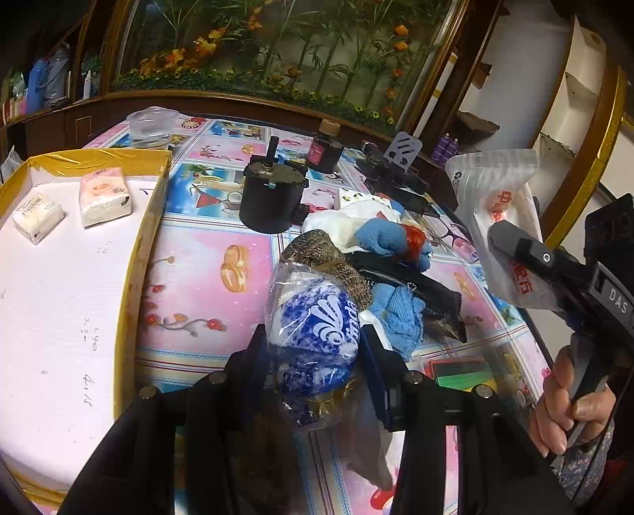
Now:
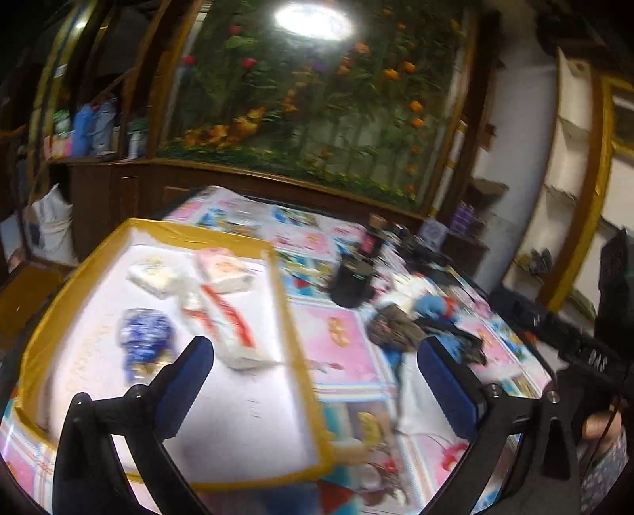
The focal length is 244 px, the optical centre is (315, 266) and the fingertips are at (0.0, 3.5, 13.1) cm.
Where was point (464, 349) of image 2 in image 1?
[428, 307]
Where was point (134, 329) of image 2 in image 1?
out of view
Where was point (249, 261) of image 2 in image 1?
[141, 179]
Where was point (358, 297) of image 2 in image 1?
[278, 217]
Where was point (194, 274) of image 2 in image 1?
[76, 207]
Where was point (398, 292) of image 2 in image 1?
[338, 213]
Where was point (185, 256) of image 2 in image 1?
[74, 187]
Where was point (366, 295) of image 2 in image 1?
[291, 214]
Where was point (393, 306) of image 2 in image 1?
[314, 233]
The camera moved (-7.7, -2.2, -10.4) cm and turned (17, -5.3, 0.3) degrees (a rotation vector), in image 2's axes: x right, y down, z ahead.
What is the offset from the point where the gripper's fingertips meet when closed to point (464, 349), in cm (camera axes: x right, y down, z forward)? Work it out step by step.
In image 1: (428, 307)
Lens distortion: too large to triangulate
Estimated depth ~ 26.5 cm
Right of the camera ~ 19.6 cm
Down from the camera ~ 10.9 cm
From the fingertips = (right, down, depth) - fingertips = (19.6, 10.9, 26.5) - (0.0, 3.5, 13.1) = (19.6, 7.4, 13.4) cm
Would closing now pinch that exact spot? no
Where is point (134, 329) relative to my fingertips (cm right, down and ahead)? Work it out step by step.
In image 1: out of view, so can't triangulate
Estimated depth ~ 16.0 cm
Right of the camera ~ -15.3 cm
Down from the camera ~ 5.3 cm
From the fingertips = (right, down, depth) - fingertips = (-15.3, 5.3, 16.0) - (0.0, 3.5, 13.1) = (-15.3, 1.8, 2.9) cm
Would closing now pinch that exact spot? no
